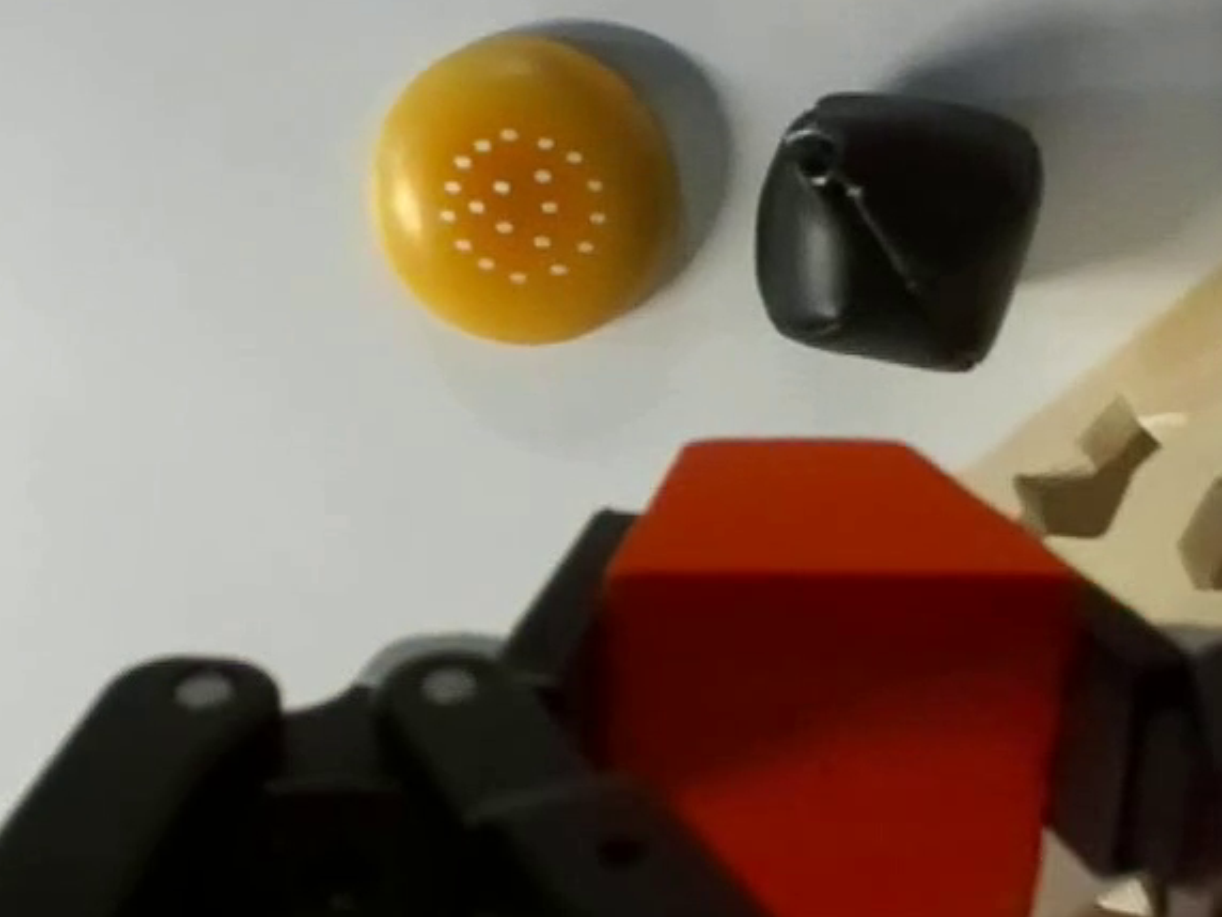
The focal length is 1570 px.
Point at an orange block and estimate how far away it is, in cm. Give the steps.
Position in the image: (832, 655)
Edges: (595, 645), (1058, 724)
Apparent size = sqrt((1058 - 595)^2 + (724 - 645)^2) = 470 px
Real size: about 4.2 cm
Distance = focal length * real size / apparent size = 1570 * 4.2 / 470 = 14.0 cm
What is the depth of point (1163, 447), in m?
0.311
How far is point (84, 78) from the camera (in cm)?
37.6
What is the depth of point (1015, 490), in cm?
35.1
